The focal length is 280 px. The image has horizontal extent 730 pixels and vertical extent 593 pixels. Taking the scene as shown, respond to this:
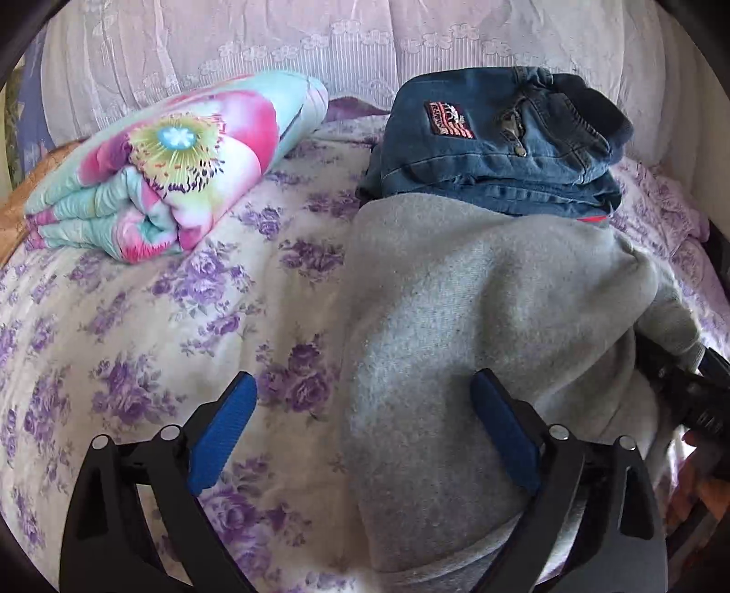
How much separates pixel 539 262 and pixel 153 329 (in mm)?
209

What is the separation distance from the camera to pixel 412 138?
0.622 ft

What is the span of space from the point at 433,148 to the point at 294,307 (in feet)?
0.489

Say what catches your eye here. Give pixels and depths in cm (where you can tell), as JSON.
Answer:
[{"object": "lilac lace-covered headboard", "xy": [319, 40]}, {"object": "grey fleece pants", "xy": [460, 346], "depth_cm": 10.5}, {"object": "rolled flowered blanket", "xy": [169, 164], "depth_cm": 15.0}]

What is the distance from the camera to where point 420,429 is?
9.2 cm

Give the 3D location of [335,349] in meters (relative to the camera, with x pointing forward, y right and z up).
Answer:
(0.157, -0.015, -0.028)

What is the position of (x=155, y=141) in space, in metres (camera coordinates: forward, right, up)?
(0.140, -0.154, 0.118)

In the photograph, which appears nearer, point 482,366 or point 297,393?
point 482,366

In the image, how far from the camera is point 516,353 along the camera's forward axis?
9.7cm

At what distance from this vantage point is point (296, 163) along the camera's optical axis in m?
0.340

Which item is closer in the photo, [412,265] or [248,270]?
[412,265]

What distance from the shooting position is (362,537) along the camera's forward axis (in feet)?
0.287

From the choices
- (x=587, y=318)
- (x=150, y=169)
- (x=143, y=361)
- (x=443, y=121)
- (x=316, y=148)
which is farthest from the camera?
(x=316, y=148)

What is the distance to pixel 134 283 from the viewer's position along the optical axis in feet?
0.535

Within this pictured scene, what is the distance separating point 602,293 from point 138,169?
295mm

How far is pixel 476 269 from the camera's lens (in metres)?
0.111

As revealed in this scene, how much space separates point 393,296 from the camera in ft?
0.374

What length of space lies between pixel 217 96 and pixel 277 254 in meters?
0.210
